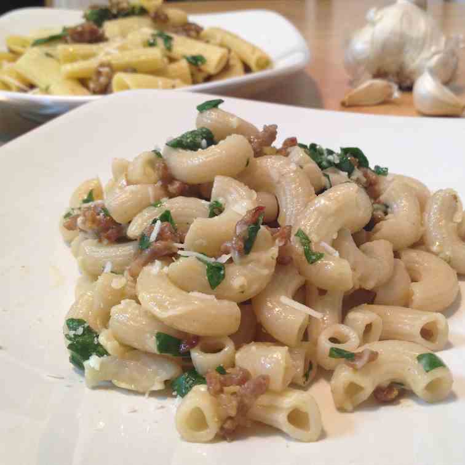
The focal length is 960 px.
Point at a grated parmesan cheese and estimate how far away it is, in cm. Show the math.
Location: (301, 307)
Endpoints: (280, 298), (322, 317)
Size in pixels = √((322 − 280)² + (317 − 298)²) = 46 px
Real size ≈ 1.3 cm
Distance from the camera = focal length × real size ÷ size in pixels = 960 × 1.3 ÷ 46 = 27.1 cm
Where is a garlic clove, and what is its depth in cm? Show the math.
Location: (371, 93)
Endpoints: (341, 102), (397, 87)
Size in pixels = √((397 − 341)² + (102 − 87)²) = 58 px
Real size ≈ 3.2 cm
Distance from the camera = focal length × real size ÷ size in pixels = 960 × 3.2 ÷ 58 = 53.0 cm
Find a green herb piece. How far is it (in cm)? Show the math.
Location: (82, 342)
Endpoints: (74, 318), (88, 359)
Size in pixels = √((88 − 74)² + (359 − 318)²) = 43 px
Real size ≈ 1.3 cm
Distance from the camera = focal length × real size ÷ size in pixels = 960 × 1.3 ÷ 43 = 29.0 cm
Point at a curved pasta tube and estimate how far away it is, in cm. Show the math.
Location: (388, 373)
Endpoints: (330, 382), (448, 369)
Size in pixels = √((448 − 330)² + (382 − 369)²) = 119 px
Real size ≈ 3.3 cm
Distance from the camera = focal length × real size ÷ size in pixels = 960 × 3.3 ÷ 119 = 26.6 cm
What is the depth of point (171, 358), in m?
0.277
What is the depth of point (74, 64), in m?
0.501
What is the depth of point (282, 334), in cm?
27.5
